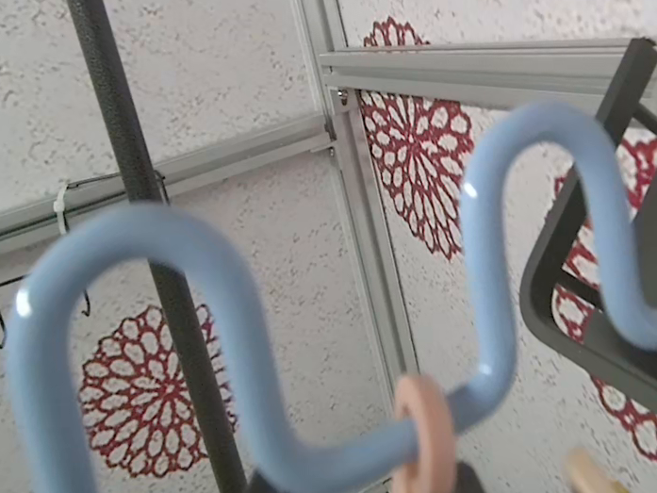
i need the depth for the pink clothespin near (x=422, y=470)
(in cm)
9.1 cm
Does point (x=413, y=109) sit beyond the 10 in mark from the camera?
yes
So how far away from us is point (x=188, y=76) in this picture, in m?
0.612 m
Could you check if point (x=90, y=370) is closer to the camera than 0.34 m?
no
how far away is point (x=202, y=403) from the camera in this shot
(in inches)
14.7 in
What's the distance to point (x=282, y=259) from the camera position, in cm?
69.7 cm
